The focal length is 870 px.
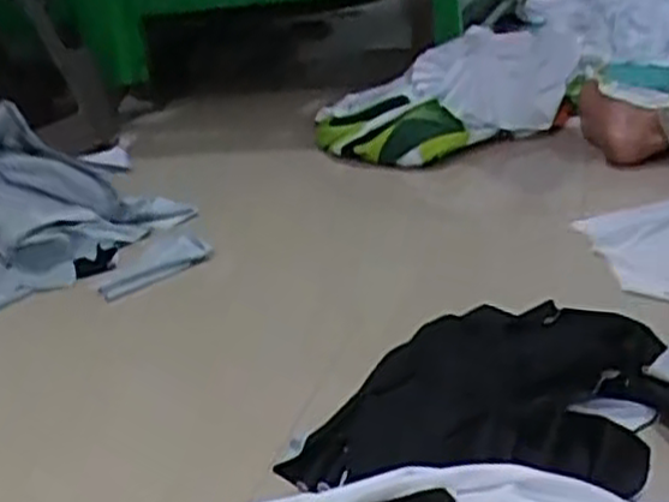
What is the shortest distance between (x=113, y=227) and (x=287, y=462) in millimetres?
741

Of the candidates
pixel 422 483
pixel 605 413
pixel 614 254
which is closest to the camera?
pixel 422 483

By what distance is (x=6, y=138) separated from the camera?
130.5 cm

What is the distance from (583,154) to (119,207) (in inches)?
35.23

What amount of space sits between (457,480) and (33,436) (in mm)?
1228

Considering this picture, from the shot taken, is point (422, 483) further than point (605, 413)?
No

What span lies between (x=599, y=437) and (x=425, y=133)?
1143mm

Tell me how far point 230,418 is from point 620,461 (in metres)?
1.088

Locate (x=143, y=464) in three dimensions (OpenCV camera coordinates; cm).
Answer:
(-39.0, 43.5, 177.3)

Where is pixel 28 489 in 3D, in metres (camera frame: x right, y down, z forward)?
(-0.626, 0.487, 1.769)

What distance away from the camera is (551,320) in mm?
965

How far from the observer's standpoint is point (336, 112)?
201.3 centimetres

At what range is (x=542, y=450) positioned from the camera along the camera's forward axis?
76.4cm

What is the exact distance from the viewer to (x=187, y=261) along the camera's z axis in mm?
1290

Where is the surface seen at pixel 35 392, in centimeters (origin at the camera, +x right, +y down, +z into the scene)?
(-57.2, 27.0, 165.7)

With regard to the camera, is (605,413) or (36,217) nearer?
(605,413)

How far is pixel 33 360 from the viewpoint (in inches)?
64.20

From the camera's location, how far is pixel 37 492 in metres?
1.767

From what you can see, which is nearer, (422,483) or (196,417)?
(422,483)

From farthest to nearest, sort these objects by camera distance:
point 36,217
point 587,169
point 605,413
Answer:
point 587,169, point 36,217, point 605,413

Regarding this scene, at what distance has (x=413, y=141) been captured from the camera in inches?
75.80

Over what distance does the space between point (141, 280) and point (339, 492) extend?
2.128 feet

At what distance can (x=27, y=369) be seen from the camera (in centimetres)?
164.1
